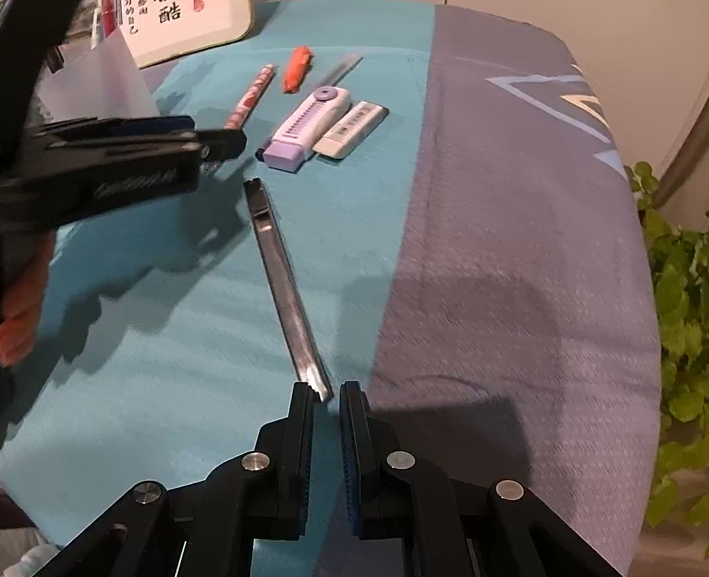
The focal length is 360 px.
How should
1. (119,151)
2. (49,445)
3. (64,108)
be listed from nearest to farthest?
(119,151)
(49,445)
(64,108)

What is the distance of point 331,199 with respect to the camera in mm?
181

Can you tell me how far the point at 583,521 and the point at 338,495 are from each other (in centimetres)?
10.4

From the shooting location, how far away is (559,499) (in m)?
0.106

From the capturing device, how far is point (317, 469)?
11.9 centimetres

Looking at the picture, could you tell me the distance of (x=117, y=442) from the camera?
0.123 metres

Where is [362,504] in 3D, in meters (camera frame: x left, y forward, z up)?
(-0.003, 0.069, -0.048)

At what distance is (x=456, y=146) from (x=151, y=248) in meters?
0.187

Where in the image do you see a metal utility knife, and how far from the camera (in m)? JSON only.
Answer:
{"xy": [282, 263], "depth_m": 0.161}

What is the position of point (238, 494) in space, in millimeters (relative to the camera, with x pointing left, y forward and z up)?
(24, 65, -45)

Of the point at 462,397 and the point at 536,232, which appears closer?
the point at 462,397

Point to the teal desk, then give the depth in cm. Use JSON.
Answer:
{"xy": [189, 344], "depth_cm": 14.5}

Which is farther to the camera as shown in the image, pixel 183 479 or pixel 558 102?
pixel 558 102

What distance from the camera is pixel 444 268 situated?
0.520ft

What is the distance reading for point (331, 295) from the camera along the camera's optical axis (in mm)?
154

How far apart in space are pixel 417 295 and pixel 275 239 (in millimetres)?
72

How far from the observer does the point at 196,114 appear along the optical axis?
0.234 meters

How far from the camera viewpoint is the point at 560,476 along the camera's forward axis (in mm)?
111

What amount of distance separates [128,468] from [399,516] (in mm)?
124
